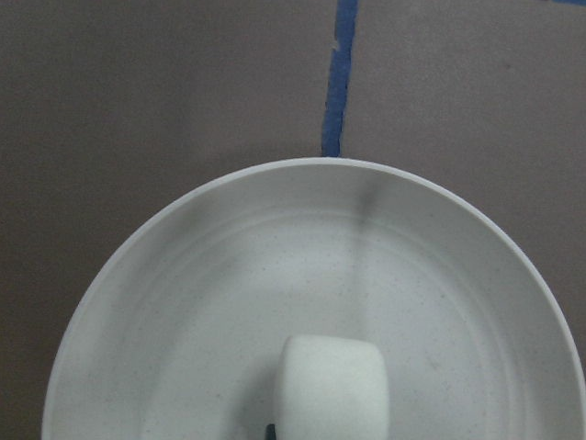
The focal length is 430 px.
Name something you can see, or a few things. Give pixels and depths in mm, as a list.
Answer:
- plate (183, 302): 182 mm
- bun (332, 384): 134 mm

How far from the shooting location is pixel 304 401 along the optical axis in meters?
0.132

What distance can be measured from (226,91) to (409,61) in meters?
0.089

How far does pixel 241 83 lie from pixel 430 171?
0.098 meters

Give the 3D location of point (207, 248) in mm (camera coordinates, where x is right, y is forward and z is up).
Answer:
(-36, 181, -12)

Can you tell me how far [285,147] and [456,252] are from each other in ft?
0.292

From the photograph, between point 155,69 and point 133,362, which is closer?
point 133,362

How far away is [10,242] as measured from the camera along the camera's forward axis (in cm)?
18.5

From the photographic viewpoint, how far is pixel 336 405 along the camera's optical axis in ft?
0.429

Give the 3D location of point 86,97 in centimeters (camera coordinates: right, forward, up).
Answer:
(-9.4, 19.5, 5.6)

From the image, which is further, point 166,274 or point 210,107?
point 210,107

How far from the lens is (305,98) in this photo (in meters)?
0.201

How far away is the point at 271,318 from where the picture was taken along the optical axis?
0.185 meters

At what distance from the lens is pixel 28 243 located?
0.610 feet

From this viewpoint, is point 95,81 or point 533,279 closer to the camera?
point 533,279

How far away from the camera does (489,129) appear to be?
204 mm

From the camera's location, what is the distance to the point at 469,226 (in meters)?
0.177
